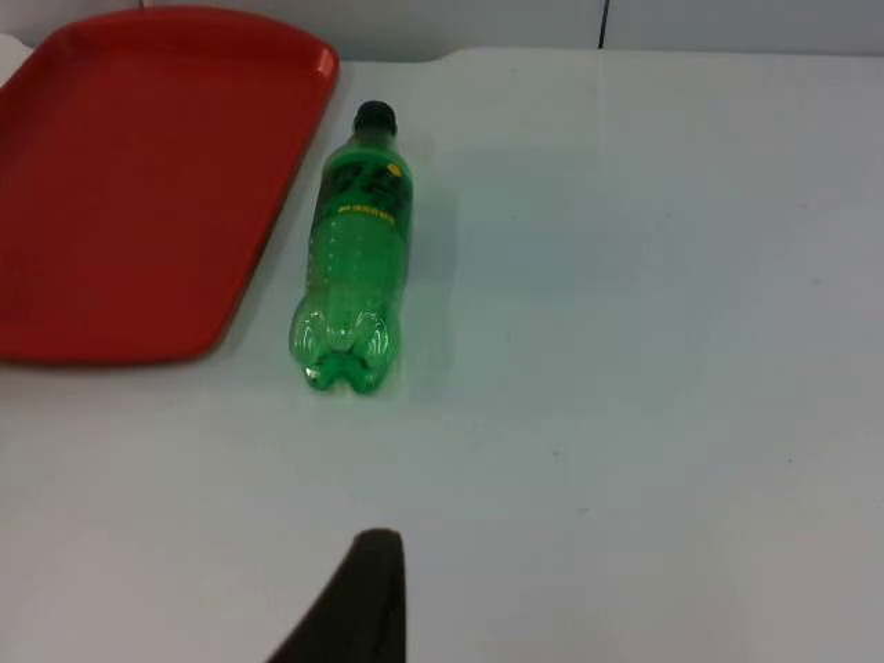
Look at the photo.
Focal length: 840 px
From this photo, how wide is the bottle? Answer in centimetres. Answer in a sentence.
The bottle is roughly 5.9 cm across.
What's the depth to the bottle? Answer in centimetres. Answer in a sentence.
The distance between the lens and the bottle is 46.2 cm.
Tell me the distance between the camera and the tray. Answer in centimetres. Answer in a sentence.
The scene depth at the tray is 65.3 cm.
